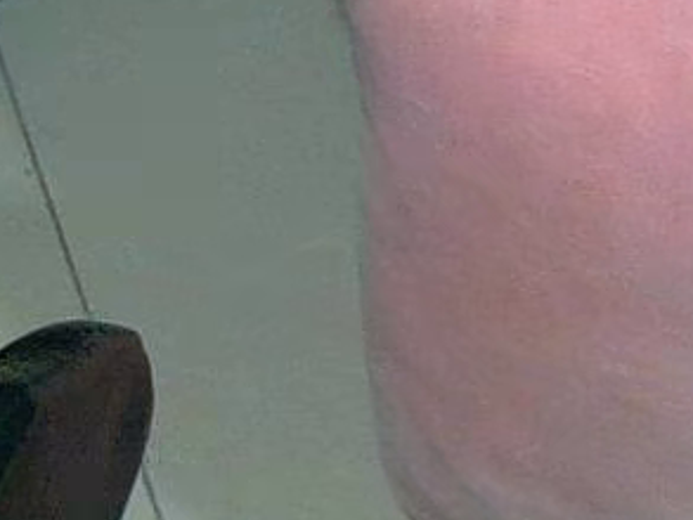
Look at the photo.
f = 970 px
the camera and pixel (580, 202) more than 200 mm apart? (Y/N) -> Y
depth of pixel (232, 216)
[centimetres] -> approximately 66.2 cm
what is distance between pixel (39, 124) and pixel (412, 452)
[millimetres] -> approximately 473 mm
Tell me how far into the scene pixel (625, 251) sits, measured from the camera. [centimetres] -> approximately 24.9 cm
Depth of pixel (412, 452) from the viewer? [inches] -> approximately 15.9 in
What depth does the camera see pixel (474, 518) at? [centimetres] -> approximately 39.4 cm
